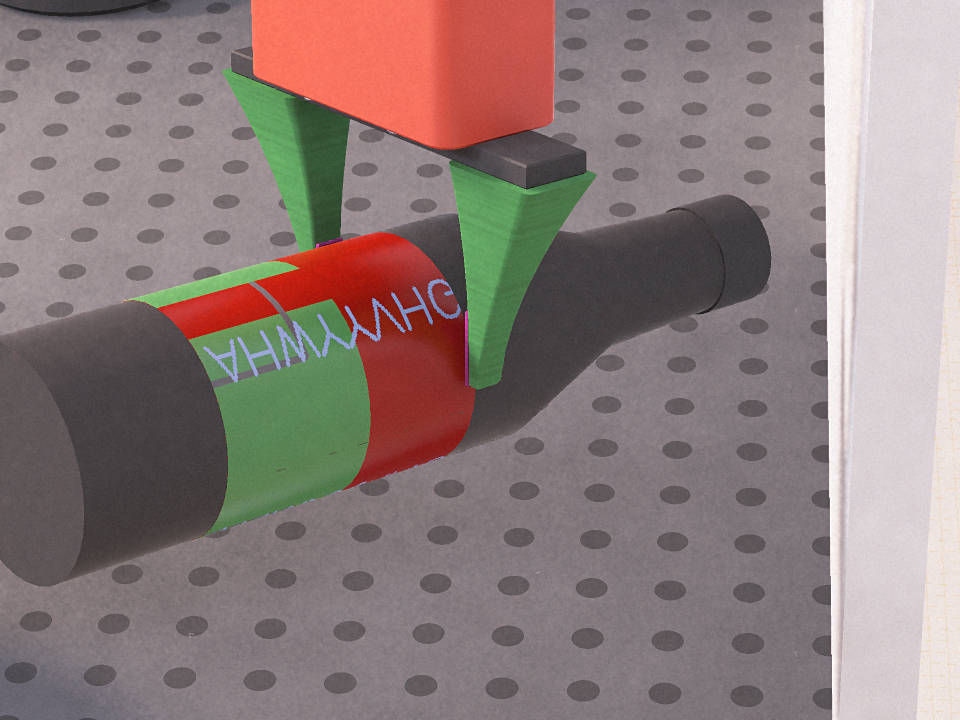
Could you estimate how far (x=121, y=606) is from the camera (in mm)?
957

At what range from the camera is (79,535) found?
2.467ft

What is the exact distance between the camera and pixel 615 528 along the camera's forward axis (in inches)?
38.63

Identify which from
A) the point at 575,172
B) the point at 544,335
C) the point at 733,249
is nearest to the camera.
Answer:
the point at 575,172

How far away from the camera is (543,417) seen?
1028 mm

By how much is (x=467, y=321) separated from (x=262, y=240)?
322 mm

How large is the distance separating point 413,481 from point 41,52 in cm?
30.7

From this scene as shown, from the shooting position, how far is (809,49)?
1.21 metres

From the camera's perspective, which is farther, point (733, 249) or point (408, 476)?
point (408, 476)

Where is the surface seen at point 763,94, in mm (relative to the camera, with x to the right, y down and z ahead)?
(103, -96, 1188)

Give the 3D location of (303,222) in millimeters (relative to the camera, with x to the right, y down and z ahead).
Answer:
(-46, -36, 849)

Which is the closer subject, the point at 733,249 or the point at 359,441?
the point at 359,441

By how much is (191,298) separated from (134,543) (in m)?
0.06

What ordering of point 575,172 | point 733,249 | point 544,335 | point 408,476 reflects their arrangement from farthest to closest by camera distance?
1. point 408,476
2. point 733,249
3. point 544,335
4. point 575,172

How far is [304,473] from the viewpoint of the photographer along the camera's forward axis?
789 millimetres

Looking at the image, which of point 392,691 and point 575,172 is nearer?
point 575,172

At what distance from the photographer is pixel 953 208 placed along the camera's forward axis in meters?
2.60

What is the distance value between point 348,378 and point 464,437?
47 mm

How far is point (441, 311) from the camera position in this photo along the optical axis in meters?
0.81

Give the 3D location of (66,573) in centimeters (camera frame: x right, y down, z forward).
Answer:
(-9.6, 5.0, 76.1)

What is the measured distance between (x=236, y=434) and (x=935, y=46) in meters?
0.18

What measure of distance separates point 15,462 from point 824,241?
0.41 m

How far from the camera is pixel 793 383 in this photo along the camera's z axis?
1.04 m
